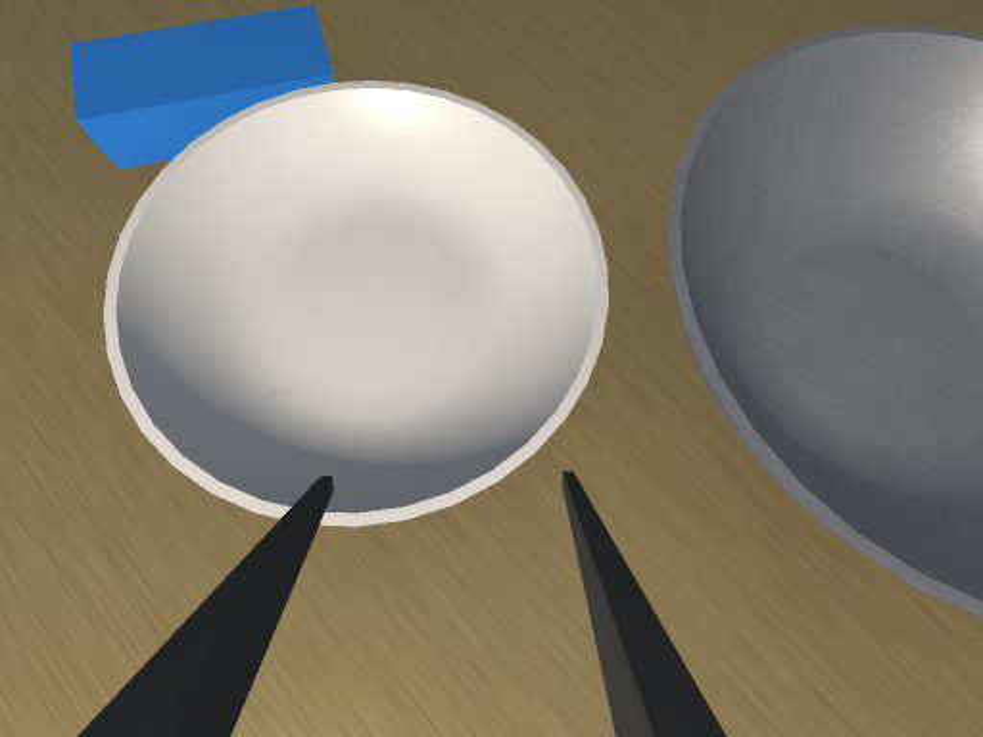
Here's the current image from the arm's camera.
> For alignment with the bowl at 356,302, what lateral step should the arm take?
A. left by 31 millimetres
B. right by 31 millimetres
A.
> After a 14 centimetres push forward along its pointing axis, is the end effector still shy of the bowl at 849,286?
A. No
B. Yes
A.
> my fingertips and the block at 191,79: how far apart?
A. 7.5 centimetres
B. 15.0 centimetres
B.
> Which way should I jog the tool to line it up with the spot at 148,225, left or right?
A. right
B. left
B.
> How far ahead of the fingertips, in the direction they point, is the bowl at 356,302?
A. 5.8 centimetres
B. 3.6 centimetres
A.
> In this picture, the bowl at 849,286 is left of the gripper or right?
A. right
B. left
A.
